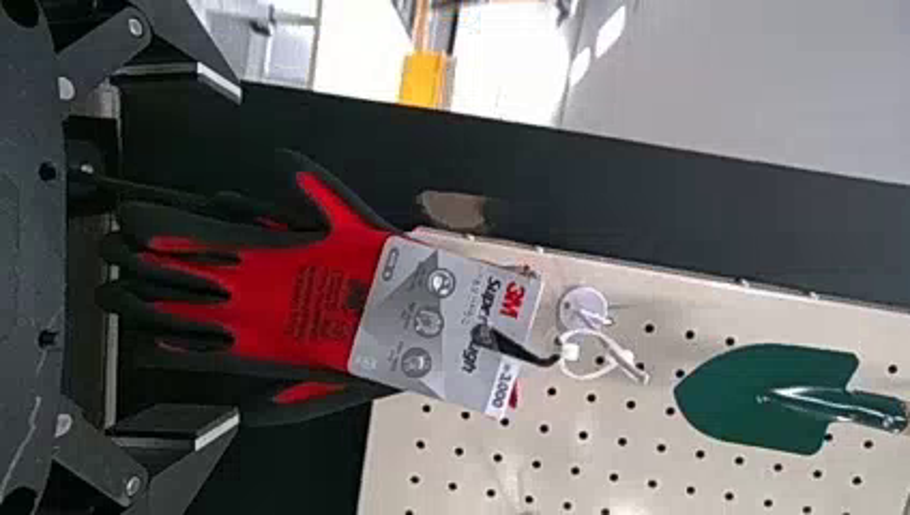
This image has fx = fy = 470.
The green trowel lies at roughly 0.239 meters from the camera.
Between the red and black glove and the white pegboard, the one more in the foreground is the red and black glove.
